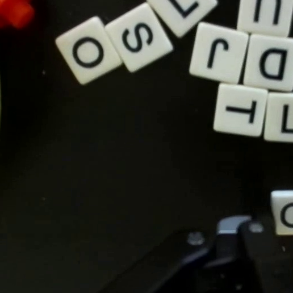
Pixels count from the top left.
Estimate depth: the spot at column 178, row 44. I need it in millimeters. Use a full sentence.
From where the picture was taken, the spot at column 178, row 44 is about 157 mm away.
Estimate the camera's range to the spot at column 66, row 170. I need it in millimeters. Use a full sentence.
Measured from the camera, the spot at column 66, row 170 is 180 mm away.
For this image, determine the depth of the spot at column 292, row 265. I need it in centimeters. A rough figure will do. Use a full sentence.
The estimated depth of the spot at column 292, row 265 from the camera is 9 cm.
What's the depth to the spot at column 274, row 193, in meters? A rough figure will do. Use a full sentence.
The spot at column 274, row 193 sits 0.17 m from the camera.
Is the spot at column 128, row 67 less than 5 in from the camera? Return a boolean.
False
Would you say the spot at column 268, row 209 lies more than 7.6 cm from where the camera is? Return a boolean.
True
